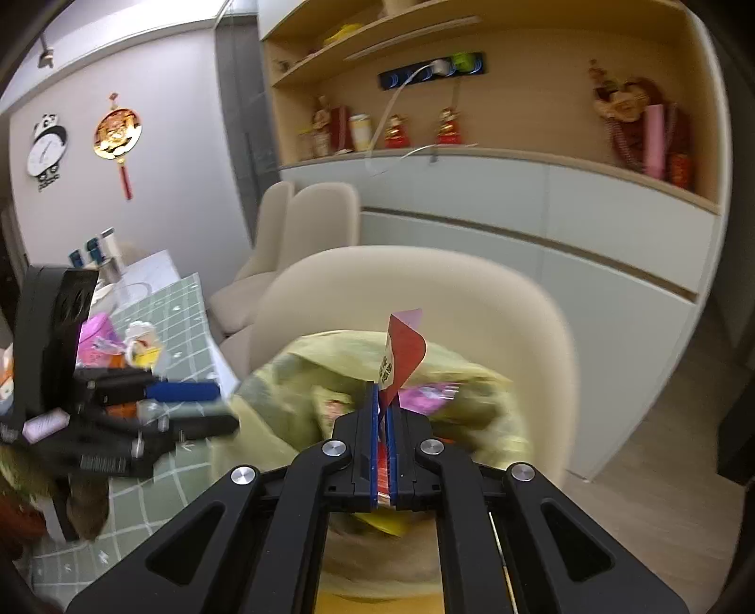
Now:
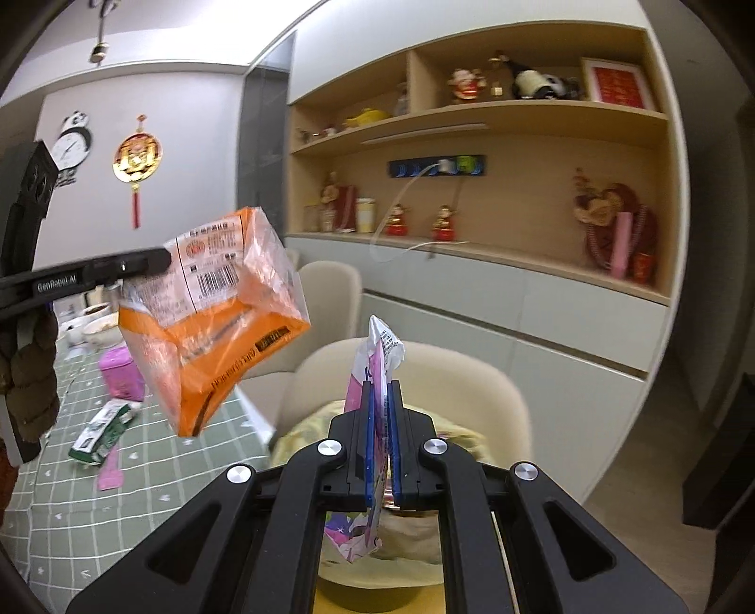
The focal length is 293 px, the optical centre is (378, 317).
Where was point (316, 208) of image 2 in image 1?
[308, 134]
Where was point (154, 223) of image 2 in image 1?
[146, 190]
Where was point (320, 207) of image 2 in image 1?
[313, 133]
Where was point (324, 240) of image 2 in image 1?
[319, 163]
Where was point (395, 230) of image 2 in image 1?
[395, 142]
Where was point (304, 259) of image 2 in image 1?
[299, 187]
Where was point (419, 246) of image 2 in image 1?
[418, 150]
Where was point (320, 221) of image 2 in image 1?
[314, 147]
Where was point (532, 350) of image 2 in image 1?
[564, 261]
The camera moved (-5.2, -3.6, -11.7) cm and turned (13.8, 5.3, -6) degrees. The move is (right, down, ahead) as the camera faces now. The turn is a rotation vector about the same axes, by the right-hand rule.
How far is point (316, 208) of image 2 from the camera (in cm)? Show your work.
In image 1: (308, 134)
Lens distortion: too large to triangulate
Estimated depth ~ 150.3 cm
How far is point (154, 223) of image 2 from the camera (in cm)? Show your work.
In image 1: (146, 190)
Lens distortion: too large to triangulate
Estimated depth ~ 158.1 cm
